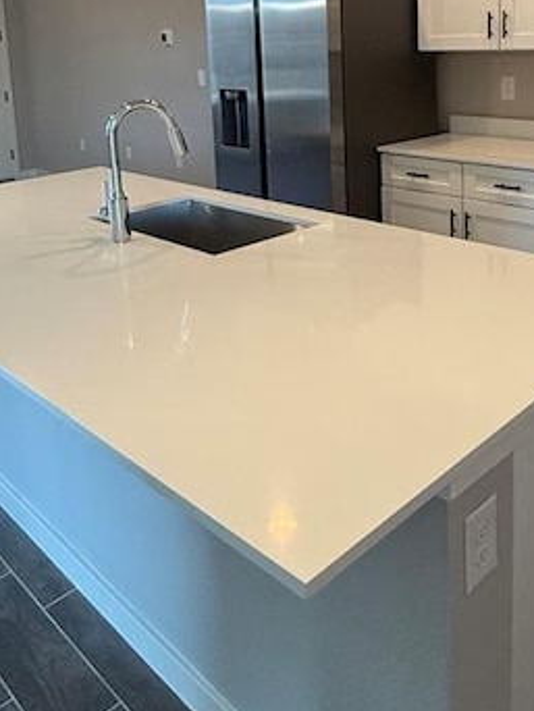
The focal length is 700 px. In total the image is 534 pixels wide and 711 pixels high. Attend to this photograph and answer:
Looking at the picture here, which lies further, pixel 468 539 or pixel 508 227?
pixel 508 227

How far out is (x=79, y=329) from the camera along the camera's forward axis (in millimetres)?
1435

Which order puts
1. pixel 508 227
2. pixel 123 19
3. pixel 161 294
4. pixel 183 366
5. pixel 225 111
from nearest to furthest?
1. pixel 183 366
2. pixel 161 294
3. pixel 508 227
4. pixel 225 111
5. pixel 123 19

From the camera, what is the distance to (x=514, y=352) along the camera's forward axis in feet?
3.87

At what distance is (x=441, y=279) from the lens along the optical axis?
1.55 m

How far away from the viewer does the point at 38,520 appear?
2355 mm

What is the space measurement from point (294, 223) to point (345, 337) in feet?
2.88

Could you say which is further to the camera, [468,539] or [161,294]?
[161,294]

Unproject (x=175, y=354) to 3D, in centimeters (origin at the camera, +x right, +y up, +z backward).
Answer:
(-15, 2, -130)

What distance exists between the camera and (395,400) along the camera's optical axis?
3.56 ft

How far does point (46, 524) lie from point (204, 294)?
104 cm

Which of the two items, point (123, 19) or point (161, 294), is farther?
point (123, 19)

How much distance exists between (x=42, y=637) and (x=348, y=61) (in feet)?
7.50

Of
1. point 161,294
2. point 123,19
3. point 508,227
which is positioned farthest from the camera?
point 123,19

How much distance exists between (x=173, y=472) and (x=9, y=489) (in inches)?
66.2

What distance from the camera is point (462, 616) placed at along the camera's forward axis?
1.10 metres

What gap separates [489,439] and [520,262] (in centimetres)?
79

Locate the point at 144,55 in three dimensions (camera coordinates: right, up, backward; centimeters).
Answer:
(-99, 242, -541)

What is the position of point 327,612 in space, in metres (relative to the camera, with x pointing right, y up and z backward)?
(0.11, -0.39, -1.30)

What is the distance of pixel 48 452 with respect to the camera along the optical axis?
2.17 metres

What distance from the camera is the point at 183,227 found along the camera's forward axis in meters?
2.43

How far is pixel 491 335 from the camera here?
1252 mm

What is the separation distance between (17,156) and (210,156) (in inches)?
124
